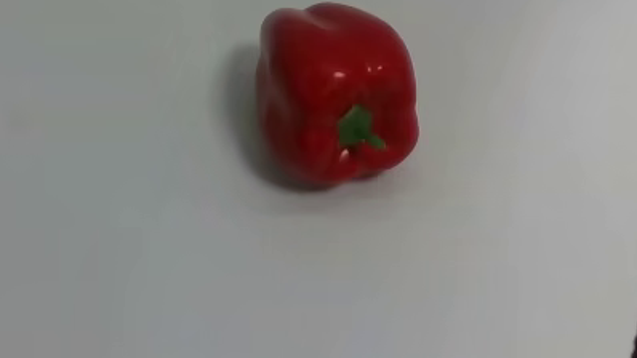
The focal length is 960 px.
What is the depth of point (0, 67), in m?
0.496
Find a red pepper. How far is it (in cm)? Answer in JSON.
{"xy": [336, 91], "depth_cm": 41.9}
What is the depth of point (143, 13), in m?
0.523
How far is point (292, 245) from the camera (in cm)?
43.4
